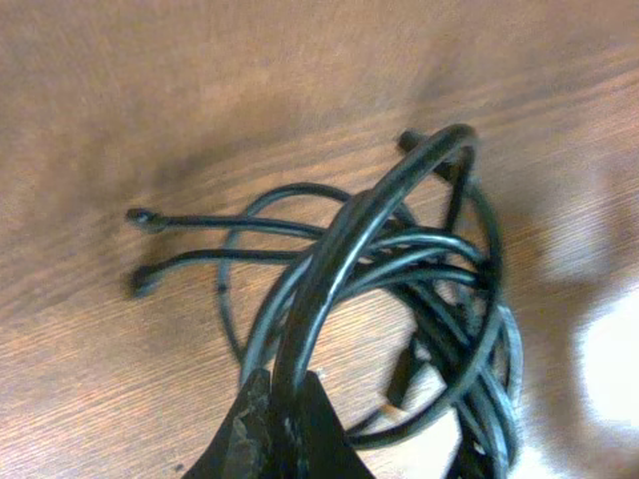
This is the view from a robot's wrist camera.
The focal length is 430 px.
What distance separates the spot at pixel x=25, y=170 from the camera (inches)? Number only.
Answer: 9.3
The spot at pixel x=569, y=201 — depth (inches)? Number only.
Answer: 12.0
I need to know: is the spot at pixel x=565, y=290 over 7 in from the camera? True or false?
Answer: true
